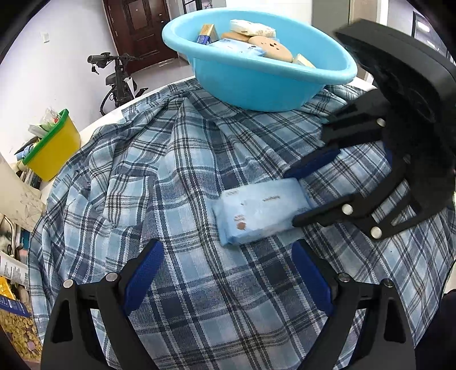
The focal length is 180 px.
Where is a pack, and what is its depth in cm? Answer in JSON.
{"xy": [262, 212], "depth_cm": 13.8}
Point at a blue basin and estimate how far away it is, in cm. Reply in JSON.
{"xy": [256, 85], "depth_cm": 18.0}
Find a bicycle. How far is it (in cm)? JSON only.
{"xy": [117, 77], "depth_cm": 63.8}
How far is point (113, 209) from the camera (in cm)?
17.1
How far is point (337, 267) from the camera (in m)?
0.125
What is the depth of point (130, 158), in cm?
21.9
